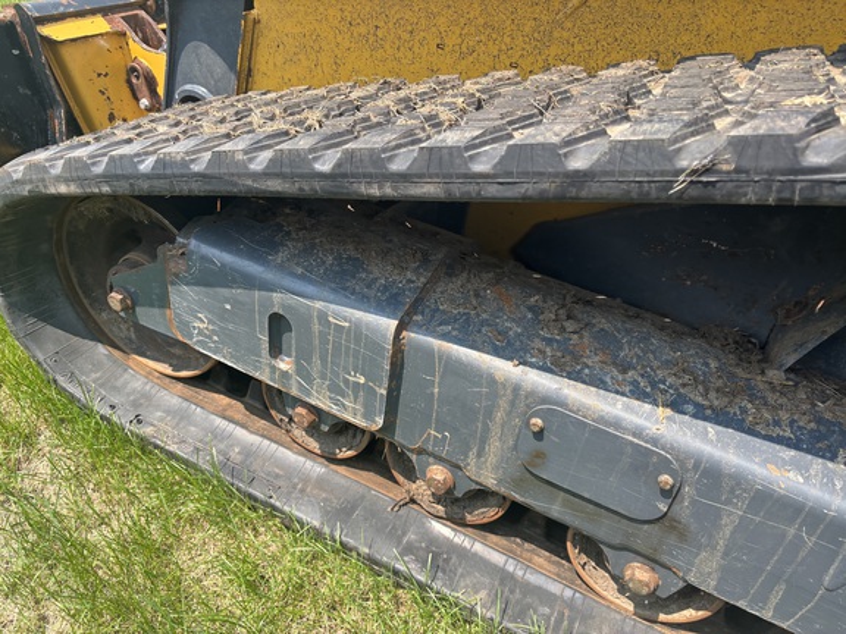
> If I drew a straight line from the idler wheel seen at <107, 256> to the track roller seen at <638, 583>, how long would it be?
3.7 ft
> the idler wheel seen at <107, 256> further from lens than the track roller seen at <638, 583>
yes
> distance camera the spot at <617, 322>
5.2 ft
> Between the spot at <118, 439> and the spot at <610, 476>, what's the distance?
2.9 ft
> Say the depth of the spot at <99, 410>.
6.5 ft
